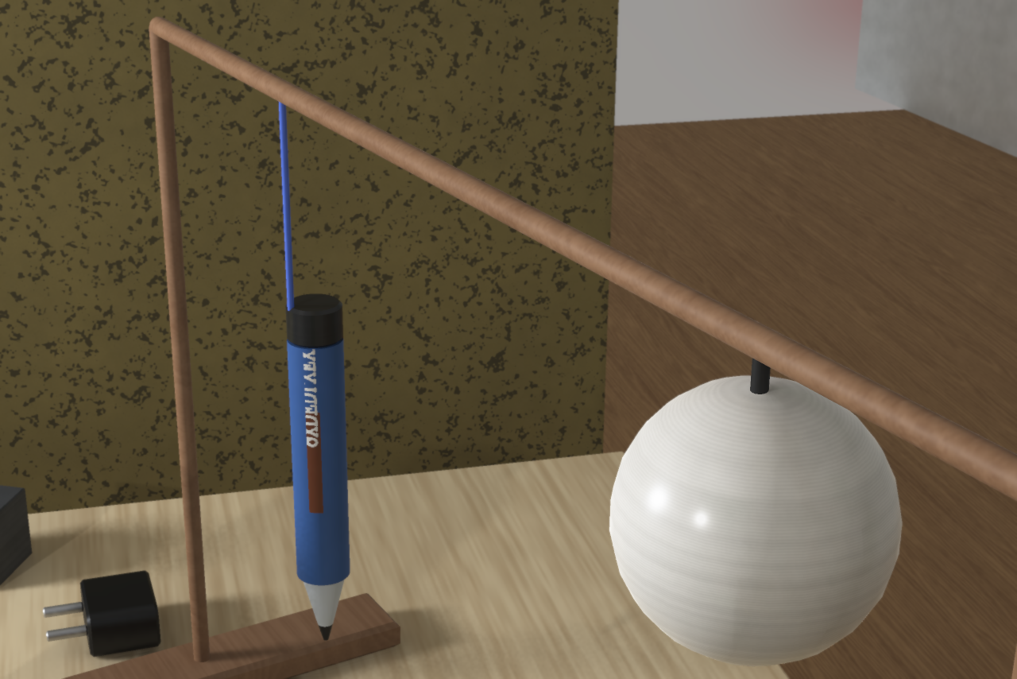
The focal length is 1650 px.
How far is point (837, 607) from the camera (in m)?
0.294
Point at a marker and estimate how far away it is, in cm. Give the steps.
Pixel: (319, 450)
Opposite edges: (293, 468), (347, 465)
Size in pixels = √((347 − 293)² + (468 − 465)²) = 54 px
Real size ≈ 1.7 cm
Depth = focal length × real size / size in pixels = 1650 × 1.7 / 54 = 51.9 cm
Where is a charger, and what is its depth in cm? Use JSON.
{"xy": [113, 614], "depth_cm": 66.9}
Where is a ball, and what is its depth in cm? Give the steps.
Pixel: (755, 521)
Opposite edges: (626, 452), (884, 591)
Size in pixels = √((884 − 626)² + (591 − 452)²) = 293 px
Real size ≈ 5.3 cm
Depth = focal length × real size / size in pixels = 1650 × 5.3 / 293 = 29.8 cm
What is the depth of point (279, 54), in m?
0.805
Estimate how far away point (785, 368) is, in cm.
29.1
